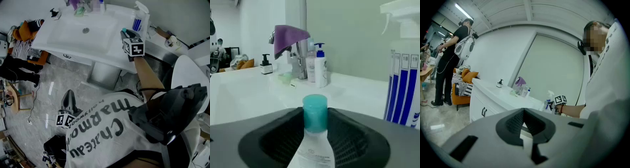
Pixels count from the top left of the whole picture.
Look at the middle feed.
Measured from the camera, the farther of the teal cap at column 315, row 114 and the spot at column 394, row 129 is the teal cap at column 315, row 114.
Relative to the camera, the purple cloth at column 286, row 37 sits at a depth of 16.7in.
The straight-line distance between the teal cap at column 315, row 114 and the spot at column 289, row 4 is 32.1in.
